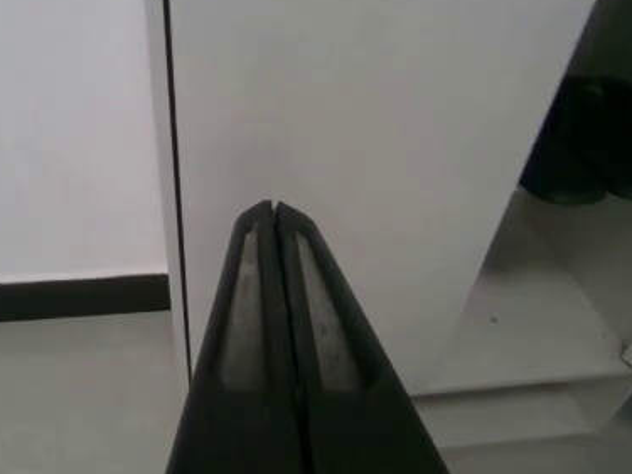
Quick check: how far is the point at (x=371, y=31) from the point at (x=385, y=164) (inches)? 3.1 inches
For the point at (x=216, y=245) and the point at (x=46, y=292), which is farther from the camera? the point at (x=46, y=292)
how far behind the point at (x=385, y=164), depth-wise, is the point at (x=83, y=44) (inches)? 5.8 inches
